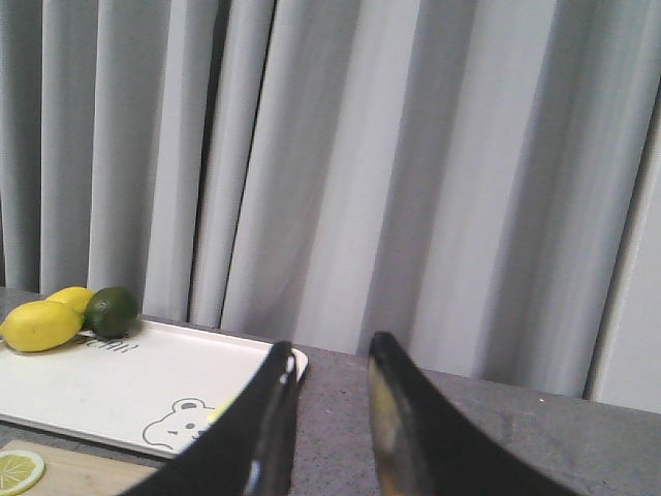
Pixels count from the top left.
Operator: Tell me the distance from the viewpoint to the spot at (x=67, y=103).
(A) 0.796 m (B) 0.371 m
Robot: (A)
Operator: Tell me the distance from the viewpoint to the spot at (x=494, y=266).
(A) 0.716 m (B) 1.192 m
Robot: (A)
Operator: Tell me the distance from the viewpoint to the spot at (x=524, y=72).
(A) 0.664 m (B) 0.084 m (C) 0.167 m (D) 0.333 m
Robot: (A)
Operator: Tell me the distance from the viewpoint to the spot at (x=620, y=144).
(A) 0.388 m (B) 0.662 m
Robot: (B)
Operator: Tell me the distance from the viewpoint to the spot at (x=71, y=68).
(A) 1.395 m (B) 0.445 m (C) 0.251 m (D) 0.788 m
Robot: (D)
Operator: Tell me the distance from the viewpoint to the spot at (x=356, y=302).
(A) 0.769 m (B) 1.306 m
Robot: (A)
